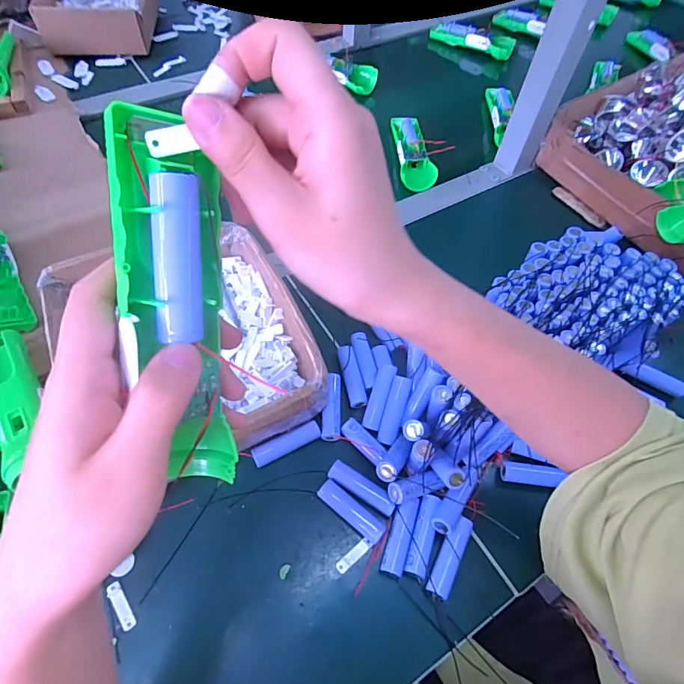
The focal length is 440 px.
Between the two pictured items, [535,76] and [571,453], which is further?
[535,76]

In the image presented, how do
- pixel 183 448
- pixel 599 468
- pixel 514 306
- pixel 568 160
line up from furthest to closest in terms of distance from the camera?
pixel 568 160 > pixel 514 306 > pixel 599 468 > pixel 183 448

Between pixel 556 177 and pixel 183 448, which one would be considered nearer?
pixel 183 448

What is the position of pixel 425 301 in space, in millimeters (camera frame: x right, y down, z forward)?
(38, -18, 197)

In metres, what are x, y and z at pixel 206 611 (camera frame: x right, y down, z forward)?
(-0.109, 0.217, 0.352)

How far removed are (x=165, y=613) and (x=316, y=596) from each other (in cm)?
12.0

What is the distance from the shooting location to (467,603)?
1.176 feet

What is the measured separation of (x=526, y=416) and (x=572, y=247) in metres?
0.30

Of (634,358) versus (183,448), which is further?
(634,358)

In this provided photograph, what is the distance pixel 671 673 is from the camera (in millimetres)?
216

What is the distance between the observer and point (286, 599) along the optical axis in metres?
0.36

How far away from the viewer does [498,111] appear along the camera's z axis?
27.96 inches

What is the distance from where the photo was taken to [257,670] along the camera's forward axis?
332 mm

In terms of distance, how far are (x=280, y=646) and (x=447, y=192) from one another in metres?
0.57

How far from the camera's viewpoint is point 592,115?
0.66 metres

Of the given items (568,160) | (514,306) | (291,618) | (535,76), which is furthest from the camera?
(568,160)

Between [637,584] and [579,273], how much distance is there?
0.33 metres

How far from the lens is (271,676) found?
0.33 metres

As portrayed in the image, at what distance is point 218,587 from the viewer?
0.36 meters

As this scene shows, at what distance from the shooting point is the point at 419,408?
1.382 feet

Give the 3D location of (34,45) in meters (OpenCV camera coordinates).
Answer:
(-0.560, -0.541, 0.798)

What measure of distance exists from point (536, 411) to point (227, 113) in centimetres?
22.7

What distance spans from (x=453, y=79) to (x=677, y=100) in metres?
0.43
